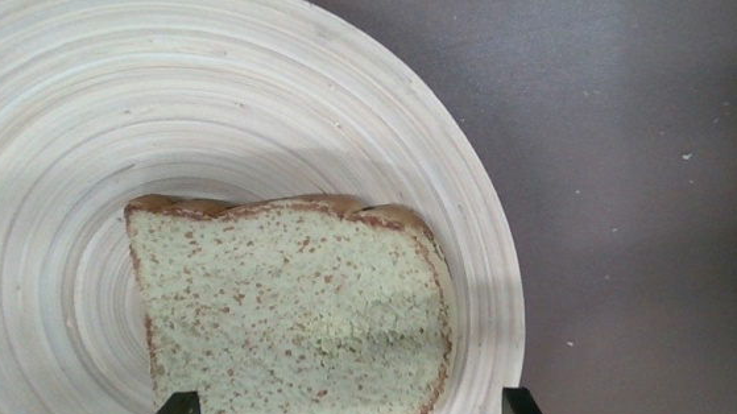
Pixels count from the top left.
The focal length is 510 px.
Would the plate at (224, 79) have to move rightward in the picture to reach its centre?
Yes.
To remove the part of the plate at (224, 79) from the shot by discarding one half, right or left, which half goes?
Left.
